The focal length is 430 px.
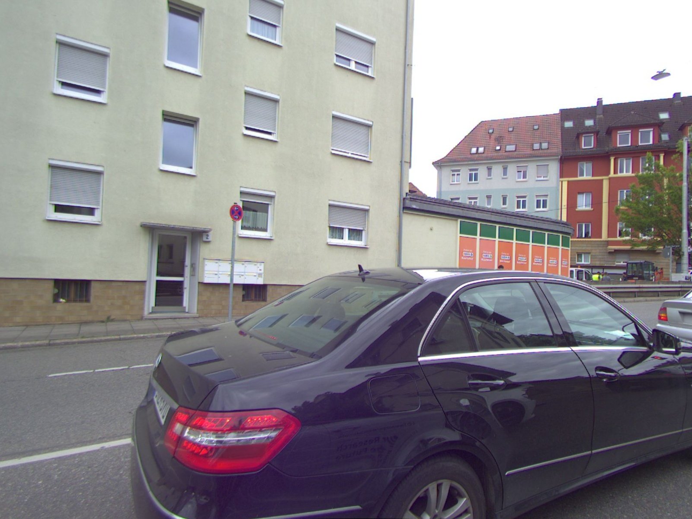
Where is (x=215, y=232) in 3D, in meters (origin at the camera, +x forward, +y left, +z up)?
(12.31, 3.71, 0.73)

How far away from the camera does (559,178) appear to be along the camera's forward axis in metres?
47.5

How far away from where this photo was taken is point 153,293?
13140 millimetres

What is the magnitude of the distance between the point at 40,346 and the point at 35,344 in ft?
1.22

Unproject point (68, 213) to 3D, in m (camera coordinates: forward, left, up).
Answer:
(10.67, 6.76, 1.06)

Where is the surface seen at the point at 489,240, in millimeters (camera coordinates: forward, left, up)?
(18156, -6204, 784)

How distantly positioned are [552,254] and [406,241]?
9.13 metres

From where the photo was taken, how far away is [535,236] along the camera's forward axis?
19.8m

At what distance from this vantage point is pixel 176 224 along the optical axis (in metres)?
11.4

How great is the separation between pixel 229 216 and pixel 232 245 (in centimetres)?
186

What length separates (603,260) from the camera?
45.4m

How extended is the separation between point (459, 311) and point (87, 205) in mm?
10710

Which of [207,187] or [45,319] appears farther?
[207,187]

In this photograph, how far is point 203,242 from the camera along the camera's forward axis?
1215cm

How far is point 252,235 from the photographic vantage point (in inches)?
506

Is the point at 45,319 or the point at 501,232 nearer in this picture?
the point at 45,319

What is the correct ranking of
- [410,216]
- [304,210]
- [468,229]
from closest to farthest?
1. [304,210]
2. [410,216]
3. [468,229]

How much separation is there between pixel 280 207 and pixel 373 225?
11.7 feet

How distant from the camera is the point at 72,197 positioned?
10719 millimetres

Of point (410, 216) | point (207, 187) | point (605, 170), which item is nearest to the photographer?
point (207, 187)

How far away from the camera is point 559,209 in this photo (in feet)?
156

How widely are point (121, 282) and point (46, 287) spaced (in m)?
1.55

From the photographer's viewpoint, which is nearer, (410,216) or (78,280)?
(78,280)
